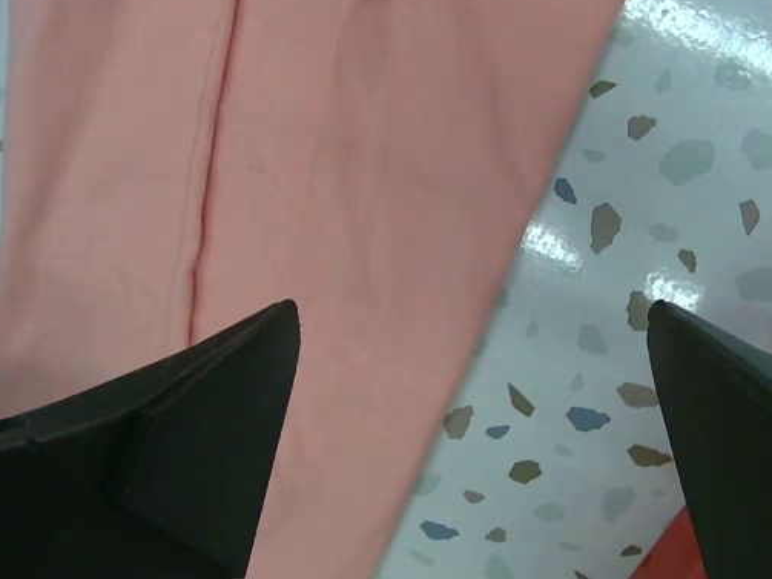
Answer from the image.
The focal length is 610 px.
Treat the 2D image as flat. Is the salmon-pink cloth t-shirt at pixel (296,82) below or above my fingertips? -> above
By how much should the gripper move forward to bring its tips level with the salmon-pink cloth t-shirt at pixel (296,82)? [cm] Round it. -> 13 cm
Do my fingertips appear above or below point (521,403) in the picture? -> above
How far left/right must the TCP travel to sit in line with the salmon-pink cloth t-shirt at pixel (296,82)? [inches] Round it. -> left: 3 in
